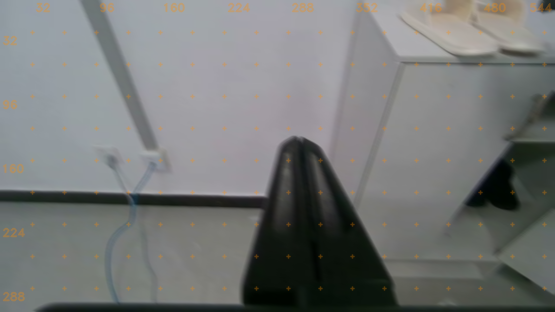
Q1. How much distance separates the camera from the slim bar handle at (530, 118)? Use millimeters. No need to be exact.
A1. roughly 424 millimetres

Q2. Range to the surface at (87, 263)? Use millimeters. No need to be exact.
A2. roughly 891 millimetres

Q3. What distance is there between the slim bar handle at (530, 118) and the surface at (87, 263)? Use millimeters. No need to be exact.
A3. roughly 1157 millimetres

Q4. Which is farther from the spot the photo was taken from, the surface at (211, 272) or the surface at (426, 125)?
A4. the surface at (211, 272)

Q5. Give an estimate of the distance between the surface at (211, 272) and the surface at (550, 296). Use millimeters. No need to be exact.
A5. roughly 1038 millimetres

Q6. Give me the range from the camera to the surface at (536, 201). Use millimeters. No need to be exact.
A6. roughly 646 millimetres

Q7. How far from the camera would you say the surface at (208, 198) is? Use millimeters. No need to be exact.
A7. roughly 971 millimetres

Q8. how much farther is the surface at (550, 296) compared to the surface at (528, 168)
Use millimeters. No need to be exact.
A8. roughly 186 millimetres

